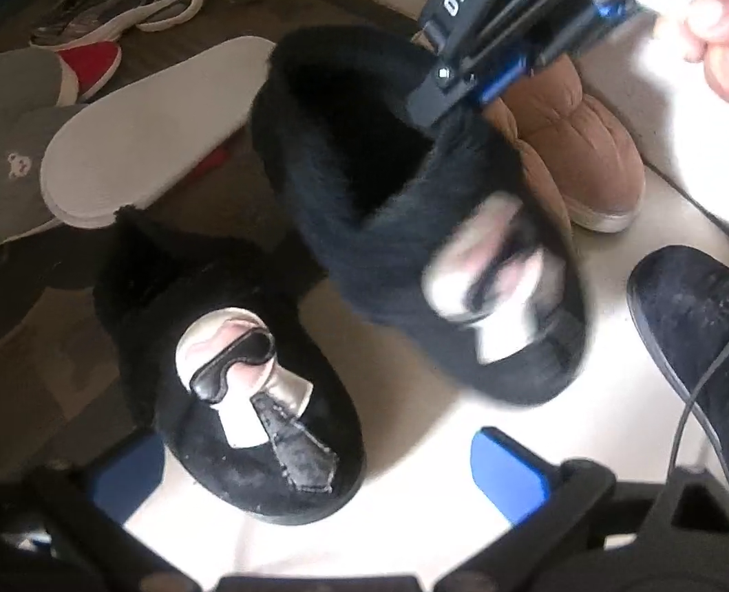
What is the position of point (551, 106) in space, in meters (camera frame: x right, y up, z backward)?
(0.148, 0.147, -0.366)

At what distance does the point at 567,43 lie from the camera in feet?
0.609

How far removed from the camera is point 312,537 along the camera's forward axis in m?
0.293

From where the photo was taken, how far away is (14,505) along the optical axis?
0.075m

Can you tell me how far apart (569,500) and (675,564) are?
0.086 feet

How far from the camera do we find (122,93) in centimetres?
37.8

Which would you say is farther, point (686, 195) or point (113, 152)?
point (686, 195)

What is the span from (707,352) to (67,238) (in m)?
0.503

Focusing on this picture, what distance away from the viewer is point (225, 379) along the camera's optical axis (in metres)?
0.238

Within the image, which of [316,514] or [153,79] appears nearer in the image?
[316,514]

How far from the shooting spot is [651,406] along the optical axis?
1.074 ft

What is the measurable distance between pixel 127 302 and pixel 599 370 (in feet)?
1.031

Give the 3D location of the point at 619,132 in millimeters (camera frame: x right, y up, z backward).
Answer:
(215, 137, -380)

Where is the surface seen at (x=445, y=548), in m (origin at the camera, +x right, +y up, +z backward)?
(0.053, -0.154, -0.289)

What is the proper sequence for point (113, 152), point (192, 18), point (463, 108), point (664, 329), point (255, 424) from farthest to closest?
point (192, 18), point (113, 152), point (664, 329), point (255, 424), point (463, 108)

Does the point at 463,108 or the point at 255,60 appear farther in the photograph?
the point at 255,60

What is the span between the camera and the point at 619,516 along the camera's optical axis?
85mm

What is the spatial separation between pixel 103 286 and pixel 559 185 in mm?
326

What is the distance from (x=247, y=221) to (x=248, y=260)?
4.88 inches

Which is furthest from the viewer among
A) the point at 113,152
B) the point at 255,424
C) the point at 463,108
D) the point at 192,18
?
the point at 192,18

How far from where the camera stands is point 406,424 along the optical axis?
32.4cm

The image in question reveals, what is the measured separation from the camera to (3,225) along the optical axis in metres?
0.359

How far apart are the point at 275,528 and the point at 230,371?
4.88 inches
